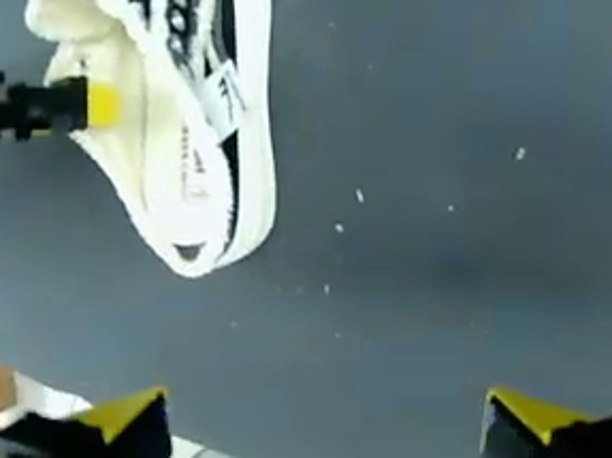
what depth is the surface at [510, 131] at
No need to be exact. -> 9 inches
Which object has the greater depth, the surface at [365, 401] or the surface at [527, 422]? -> The surface at [365, 401]
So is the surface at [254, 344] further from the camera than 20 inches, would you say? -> No
